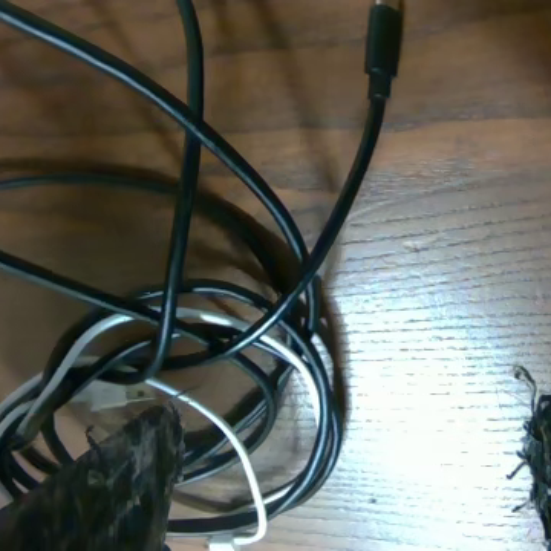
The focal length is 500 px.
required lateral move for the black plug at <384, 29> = right
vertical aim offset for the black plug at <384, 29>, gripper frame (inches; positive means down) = -3.0
